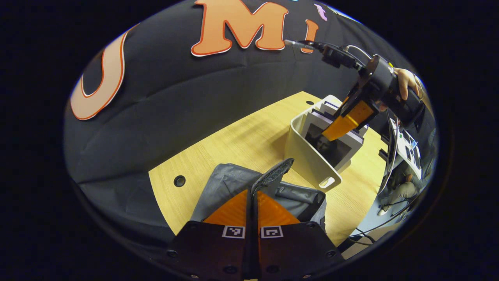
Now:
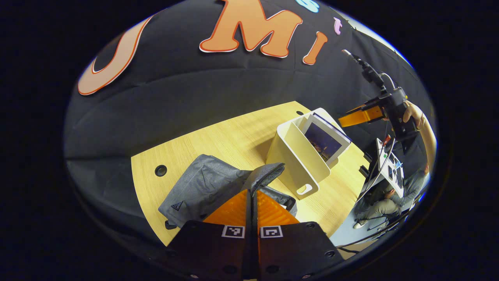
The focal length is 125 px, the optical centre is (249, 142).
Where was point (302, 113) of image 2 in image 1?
[313, 102]
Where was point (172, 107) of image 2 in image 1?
[179, 117]
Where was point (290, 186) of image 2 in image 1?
[311, 180]
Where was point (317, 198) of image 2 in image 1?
[341, 189]
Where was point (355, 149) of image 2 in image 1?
[372, 133]
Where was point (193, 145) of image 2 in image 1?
[208, 152]
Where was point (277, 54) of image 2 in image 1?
[274, 46]
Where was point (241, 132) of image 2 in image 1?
[254, 131]
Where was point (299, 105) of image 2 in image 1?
[308, 95]
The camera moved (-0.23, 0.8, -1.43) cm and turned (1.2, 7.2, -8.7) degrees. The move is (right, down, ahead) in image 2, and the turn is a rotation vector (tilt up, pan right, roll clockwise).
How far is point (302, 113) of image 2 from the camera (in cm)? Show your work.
Same point in image 1: (313, 102)
Lens distortion: too large to triangulate
Depth by eye: about 83.6 cm
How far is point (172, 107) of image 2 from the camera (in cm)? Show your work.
Same point in image 1: (179, 117)
Lens distortion: too large to triangulate
Depth by eye: about 37.6 cm
